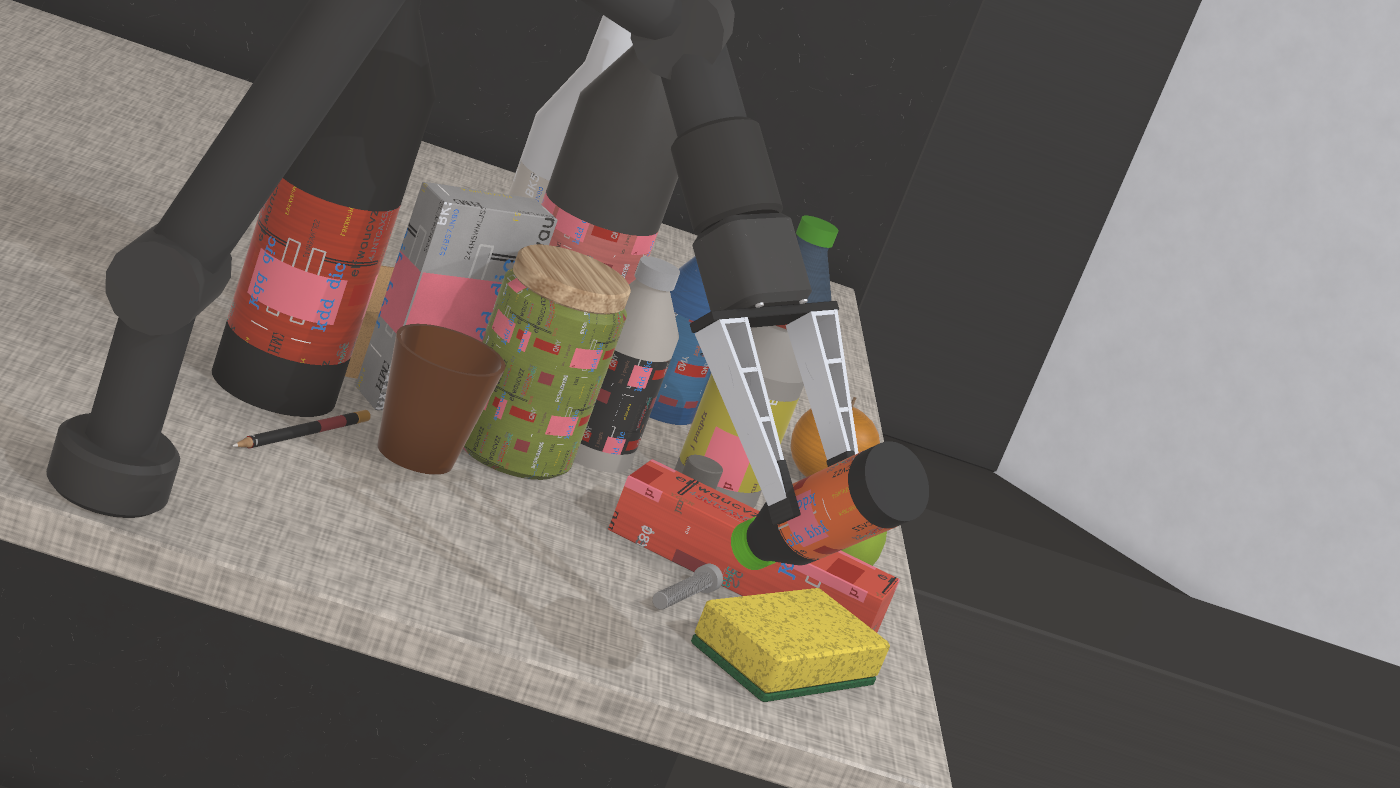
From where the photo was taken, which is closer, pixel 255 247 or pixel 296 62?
pixel 296 62

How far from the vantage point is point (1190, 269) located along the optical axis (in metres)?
4.323

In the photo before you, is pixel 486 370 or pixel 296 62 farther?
pixel 486 370

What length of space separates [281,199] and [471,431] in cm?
20.1

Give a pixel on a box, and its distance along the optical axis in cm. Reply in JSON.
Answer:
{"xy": [703, 534], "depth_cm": 161.8}

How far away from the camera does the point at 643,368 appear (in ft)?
5.592

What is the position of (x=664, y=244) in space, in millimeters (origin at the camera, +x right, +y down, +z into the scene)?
(-34, -143, 2290)

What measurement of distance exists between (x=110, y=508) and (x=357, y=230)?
0.278 m

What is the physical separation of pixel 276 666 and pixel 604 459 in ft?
2.989

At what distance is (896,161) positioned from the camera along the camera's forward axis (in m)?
2.329

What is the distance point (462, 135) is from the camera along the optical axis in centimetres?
231.9

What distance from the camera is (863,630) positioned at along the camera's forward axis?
1558 millimetres

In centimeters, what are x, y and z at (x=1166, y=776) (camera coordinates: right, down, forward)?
(64.0, 52.5, 329.5)

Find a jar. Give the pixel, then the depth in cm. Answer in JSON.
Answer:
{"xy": [548, 359], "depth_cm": 163.2}

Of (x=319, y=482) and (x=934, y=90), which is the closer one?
(x=319, y=482)

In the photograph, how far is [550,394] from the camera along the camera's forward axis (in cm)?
164.2

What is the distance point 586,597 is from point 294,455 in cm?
21.7

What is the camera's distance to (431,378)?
1585 millimetres

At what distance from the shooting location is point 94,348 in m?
1.618
